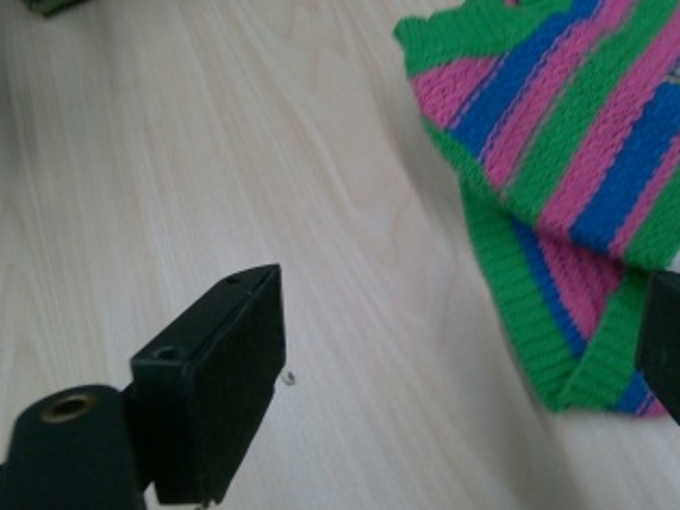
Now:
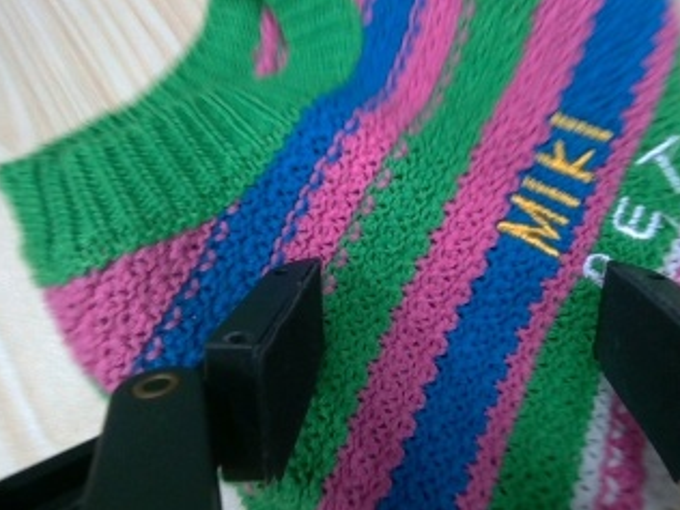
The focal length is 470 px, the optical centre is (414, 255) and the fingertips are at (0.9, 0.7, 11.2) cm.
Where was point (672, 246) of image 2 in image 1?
out of view
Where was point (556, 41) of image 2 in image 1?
out of view
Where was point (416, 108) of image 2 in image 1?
[612, 22]
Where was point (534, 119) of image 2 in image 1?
out of view
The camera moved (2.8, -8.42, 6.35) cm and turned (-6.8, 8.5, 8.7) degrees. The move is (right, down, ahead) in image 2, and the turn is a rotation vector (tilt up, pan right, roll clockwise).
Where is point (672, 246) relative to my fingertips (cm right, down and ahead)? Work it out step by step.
Same point in image 1: out of view, so can't triangulate
Depth by eye ≈ 12.1 cm
Right of the camera = (x - centre x) × depth / focal length = (672 - 414) × 12.1 / 470 = 6.6 cm
Down from the camera = (y - centre y) × depth / focal length = (246 - 255) × 12.1 / 470 = -0.2 cm
From the fingertips = (right, down, depth) - fingertips = (6.6, -0.2, 12.1) - (0.9, 0.7, 11.2) = (5.7, -0.9, 0.9) cm
Would the fingertips close on that exact spot? no
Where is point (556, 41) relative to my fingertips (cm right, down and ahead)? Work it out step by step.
Same point in image 1: out of view, so can't triangulate
Depth by eye ≈ 12.8 cm
Right of the camera = (x - centre x) × depth / focal length = (556 - 414) × 12.8 / 470 = 3.9 cm
Down from the camera = (y - centre y) × depth / focal length = (41 - 255) × 12.8 / 470 = -5.8 cm
From the fingertips = (right, down, depth) - fingertips = (3.9, -5.8, 12.8) - (0.9, 0.7, 11.2) = (3.0, -6.5, 1.6) cm
Would the fingertips close on that exact spot? no
